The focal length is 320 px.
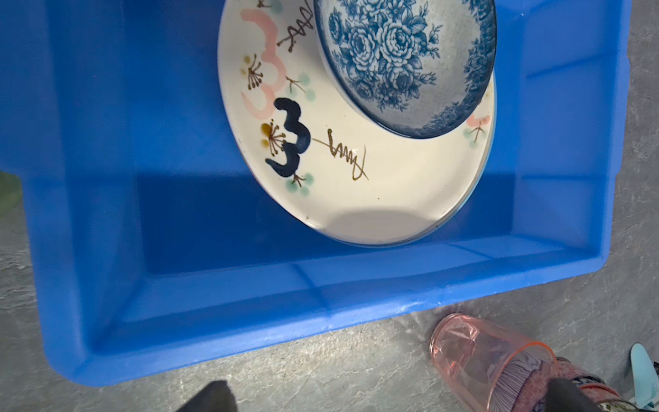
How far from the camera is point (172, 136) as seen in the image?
22.5 centimetres

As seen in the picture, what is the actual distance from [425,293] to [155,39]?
0.22 metres

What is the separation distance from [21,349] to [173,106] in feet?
0.52

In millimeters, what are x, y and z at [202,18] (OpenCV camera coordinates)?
(-77, -111, 225)

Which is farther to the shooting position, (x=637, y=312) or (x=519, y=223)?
(x=637, y=312)

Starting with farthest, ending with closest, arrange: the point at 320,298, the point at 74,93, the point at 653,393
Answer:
the point at 653,393
the point at 320,298
the point at 74,93

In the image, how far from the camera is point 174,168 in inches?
8.90

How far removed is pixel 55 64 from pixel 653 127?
2.124 ft

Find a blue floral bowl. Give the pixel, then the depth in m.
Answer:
(404, 36), 0.219 m

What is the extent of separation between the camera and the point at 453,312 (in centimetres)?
31.7

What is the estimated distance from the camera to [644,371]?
17.27 inches

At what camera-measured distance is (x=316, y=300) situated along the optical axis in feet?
0.58

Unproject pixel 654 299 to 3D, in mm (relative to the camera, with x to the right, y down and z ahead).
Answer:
(551, 148, 455)

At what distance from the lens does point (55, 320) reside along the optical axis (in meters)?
0.14

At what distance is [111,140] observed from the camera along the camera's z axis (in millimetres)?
183

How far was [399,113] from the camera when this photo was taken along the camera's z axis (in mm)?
212

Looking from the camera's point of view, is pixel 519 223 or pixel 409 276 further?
pixel 519 223

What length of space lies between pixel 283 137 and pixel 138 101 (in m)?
0.09
